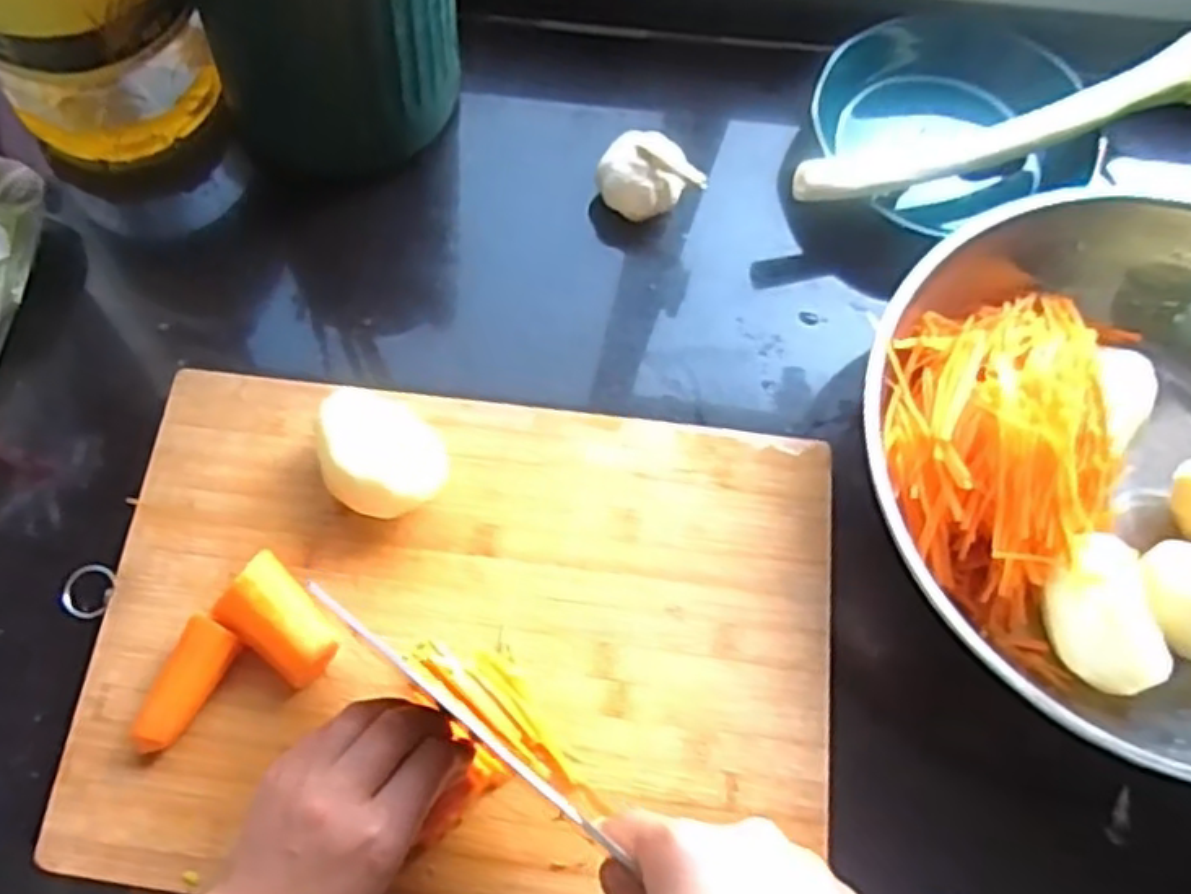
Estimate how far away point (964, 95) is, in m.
0.55
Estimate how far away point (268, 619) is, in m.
0.44
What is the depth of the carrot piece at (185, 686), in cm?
46.1
